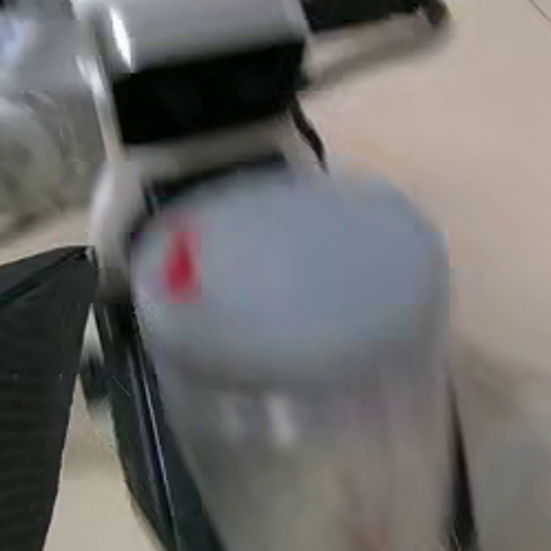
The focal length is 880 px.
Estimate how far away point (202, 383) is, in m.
0.117
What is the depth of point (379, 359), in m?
0.115
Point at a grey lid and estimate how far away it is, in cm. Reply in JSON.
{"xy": [310, 284], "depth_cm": 12.0}
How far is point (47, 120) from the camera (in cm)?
26.3
